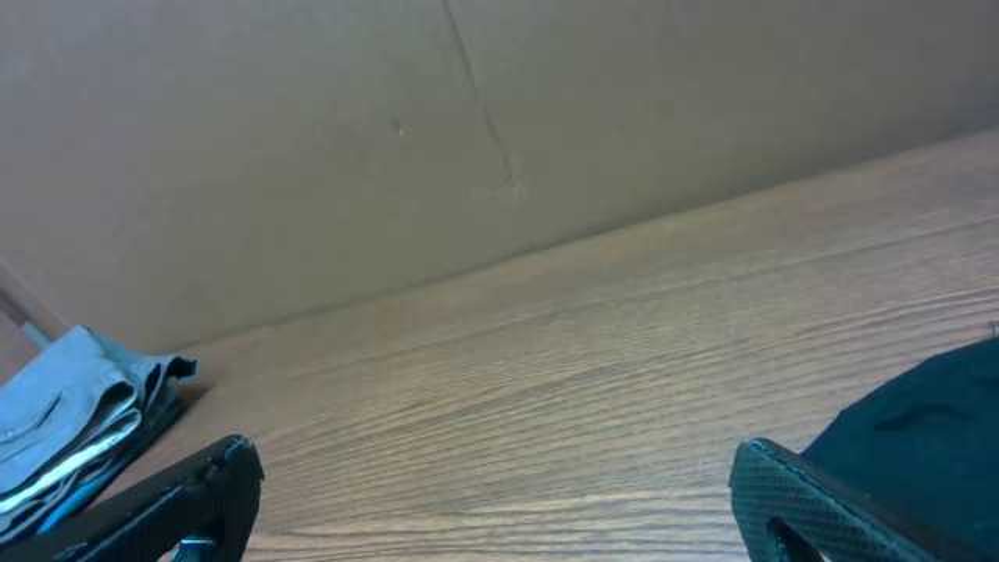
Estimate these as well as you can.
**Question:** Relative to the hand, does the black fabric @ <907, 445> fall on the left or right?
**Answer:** Right

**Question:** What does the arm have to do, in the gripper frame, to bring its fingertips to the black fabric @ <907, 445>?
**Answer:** Right by 205 mm / down by 108 mm / forward by 122 mm

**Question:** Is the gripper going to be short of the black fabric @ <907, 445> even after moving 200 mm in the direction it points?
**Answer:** No

